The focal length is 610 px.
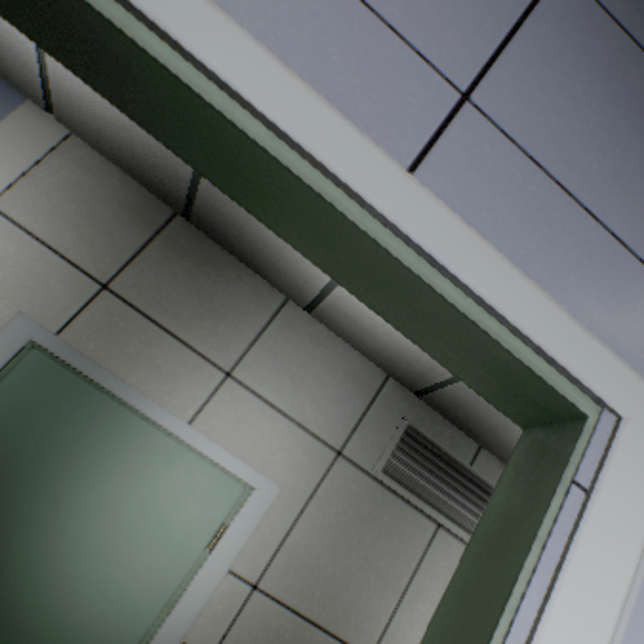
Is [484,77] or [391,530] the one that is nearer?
[484,77]

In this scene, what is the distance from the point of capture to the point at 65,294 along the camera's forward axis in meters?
3.98

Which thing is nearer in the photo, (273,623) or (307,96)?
(307,96)

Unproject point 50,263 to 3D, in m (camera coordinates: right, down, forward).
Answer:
(-1.60, -0.33, 4.01)

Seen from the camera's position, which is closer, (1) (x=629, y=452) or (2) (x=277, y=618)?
(1) (x=629, y=452)

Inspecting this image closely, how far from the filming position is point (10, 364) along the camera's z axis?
378 cm

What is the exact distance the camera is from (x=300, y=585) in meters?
3.86

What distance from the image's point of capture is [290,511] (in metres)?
3.98

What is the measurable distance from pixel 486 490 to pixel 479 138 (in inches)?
150

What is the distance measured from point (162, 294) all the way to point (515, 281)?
3397mm

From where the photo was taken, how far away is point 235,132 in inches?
39.1

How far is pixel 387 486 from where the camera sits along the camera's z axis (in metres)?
4.22

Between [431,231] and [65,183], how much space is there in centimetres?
369

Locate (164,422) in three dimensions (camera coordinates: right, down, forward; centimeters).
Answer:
(-94, 63, 390)

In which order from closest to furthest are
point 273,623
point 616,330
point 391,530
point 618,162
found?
point 616,330 → point 618,162 → point 273,623 → point 391,530

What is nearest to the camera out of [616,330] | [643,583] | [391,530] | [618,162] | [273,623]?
[643,583]

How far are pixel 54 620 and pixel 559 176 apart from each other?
3.53 m

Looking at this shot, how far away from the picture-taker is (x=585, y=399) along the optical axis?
3.40 ft

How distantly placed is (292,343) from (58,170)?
1.80m

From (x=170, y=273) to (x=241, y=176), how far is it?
127 inches

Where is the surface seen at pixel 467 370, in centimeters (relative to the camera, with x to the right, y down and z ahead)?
(29, 10, 115)

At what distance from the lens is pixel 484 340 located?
3.39 ft

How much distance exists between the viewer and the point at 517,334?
3.35 ft
